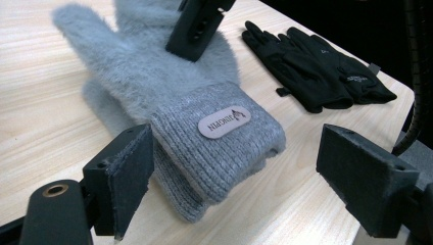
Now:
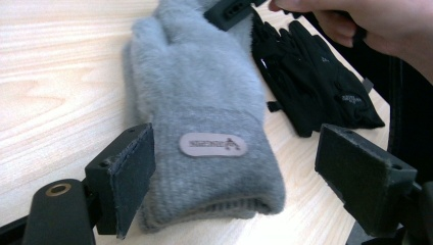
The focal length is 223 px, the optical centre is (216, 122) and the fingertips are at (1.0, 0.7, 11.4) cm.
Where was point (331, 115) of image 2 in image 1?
[337, 92]
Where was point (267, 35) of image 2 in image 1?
[266, 39]
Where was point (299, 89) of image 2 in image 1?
[304, 76]
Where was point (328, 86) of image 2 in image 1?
[331, 71]
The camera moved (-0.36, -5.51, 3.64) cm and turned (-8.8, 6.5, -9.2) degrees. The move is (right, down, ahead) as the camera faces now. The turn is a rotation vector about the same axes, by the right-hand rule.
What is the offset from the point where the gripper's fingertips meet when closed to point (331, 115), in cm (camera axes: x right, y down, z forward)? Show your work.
Same point in image 1: (337, 92)
Lens distortion: small
Without the rotation = (337, 92) rotated by (8.8, -6.5, 9.2) degrees = (314, 76)
Disparity in y = 76 - 115 = -39 px
Pixels from centre = 76 - 122 = -46 px
Depth = (focal length · move down - pixels from centre · move ahead) / disparity = (223 · (-5.51) - (-46) · 3.64) / (-39) = (-1228.73 - (-167.44)) / (-39) = -1061.29 / (-39) = 27.2 cm
Right of the camera = (x - centre x) · depth / focal length = (331 - 216) · 27.2 / 223 = 14.0 cm
Down from the camera = (y - centre y) · depth / focal length = (115 - 122) · 27.2 / 223 = -0.9 cm
Offset = (right, down, depth) - fingertips = (14.0, -0.9, 27.2) - (1.0, 0.7, 11.4) = (13.0, -1.6, 15.8) cm
Is that point where the fingertips would close? no
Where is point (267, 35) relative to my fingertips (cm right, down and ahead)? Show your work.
Same point in image 1: (266, 39)
Lens distortion: small
Without the rotation = (266, 39) rotated by (8.8, -6.5, 9.2) degrees = (258, 8)
Disparity in y = 8 - 35 = -27 px
Pixels from centre = 8 - 122 = -114 px
Depth = (focal length · move down - pixels from centre · move ahead) / disparity = (223 · (-5.51) - (-114) · 3.64) / (-27) = (-1228.73 - (-414.96)) / (-27) = -813.77 / (-27) = 30.1 cm
Right of the camera = (x - centre x) · depth / focal length = (267 - 216) · 30.1 / 223 = 6.9 cm
Down from the camera = (y - centre y) · depth / focal length = (35 - 122) · 30.1 / 223 = -11.7 cm
Offset = (right, down, depth) - fingertips = (6.9, -11.7, 30.1) - (1.0, 0.7, 11.4) = (5.9, -12.4, 18.7) cm
Is that point where the fingertips would close? no
